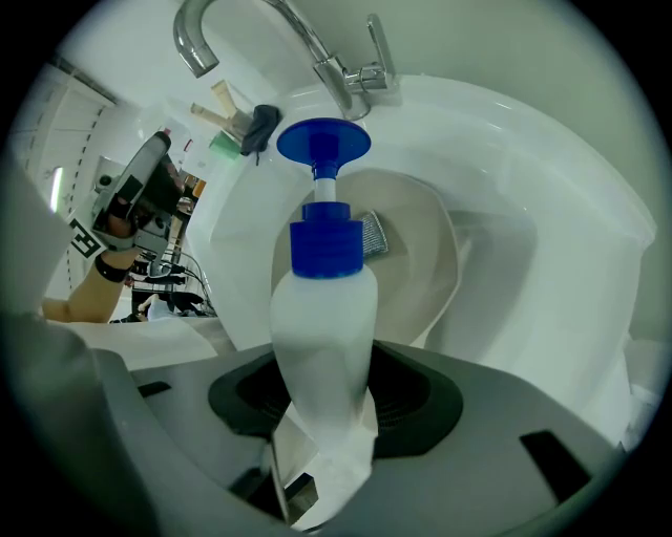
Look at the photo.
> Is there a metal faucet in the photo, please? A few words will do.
Yes, there is.
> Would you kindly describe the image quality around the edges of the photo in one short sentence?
The corners are black and the view is curved, as with a fisheye lens.
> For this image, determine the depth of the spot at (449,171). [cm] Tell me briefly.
About 15.5 cm from the camera.
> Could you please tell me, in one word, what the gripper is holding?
Bottle
